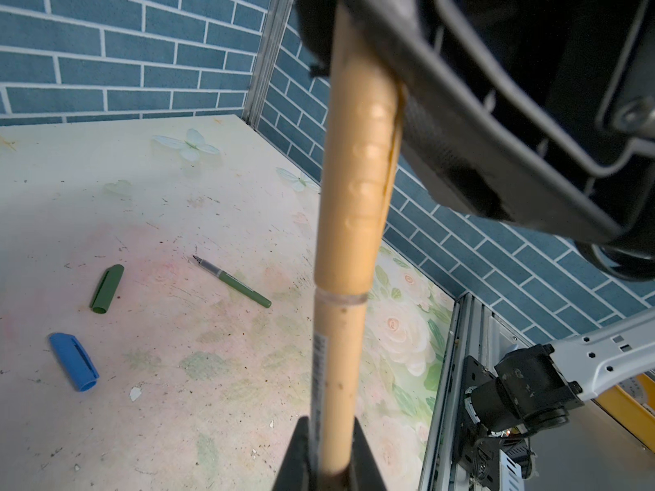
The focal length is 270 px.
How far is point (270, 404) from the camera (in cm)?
31.5
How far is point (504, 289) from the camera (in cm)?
65.2
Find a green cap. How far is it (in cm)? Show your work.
Location: (107, 289)
Opposite edges: (96, 312), (117, 264)
Size in pixels = √((117 − 96)² + (312 − 264)²) = 52 px
Physical size ≈ 5.8 cm
Distance from the camera = focal length × physical size ÷ size in pixels = 270 × 5.8 ÷ 52 = 30.1 cm
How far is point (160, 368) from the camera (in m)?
0.286
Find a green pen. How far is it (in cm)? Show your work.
Location: (236, 282)
Opposite edges: (192, 256), (270, 306)
Size in pixels = √((270 − 192)² + (306 − 256)²) = 93 px
Physical size ≈ 12.4 cm
Distance from the camera = focal length × physical size ÷ size in pixels = 270 × 12.4 ÷ 93 = 36.0 cm
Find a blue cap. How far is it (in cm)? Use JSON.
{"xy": [72, 361], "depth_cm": 25.1}
